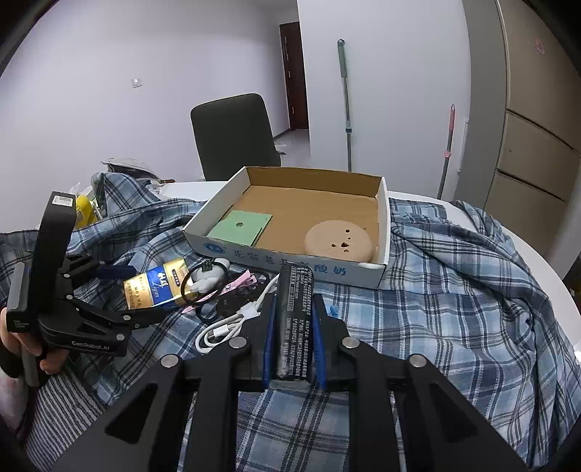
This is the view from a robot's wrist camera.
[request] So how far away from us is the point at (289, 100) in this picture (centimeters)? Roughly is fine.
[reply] 346 cm
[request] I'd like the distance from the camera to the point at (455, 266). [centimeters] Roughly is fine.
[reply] 21 cm
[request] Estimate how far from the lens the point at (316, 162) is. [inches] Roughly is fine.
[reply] 54 in
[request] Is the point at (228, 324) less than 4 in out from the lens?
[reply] No
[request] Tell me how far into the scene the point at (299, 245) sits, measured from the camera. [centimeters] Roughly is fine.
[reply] 28 cm
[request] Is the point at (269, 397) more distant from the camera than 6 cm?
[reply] Yes
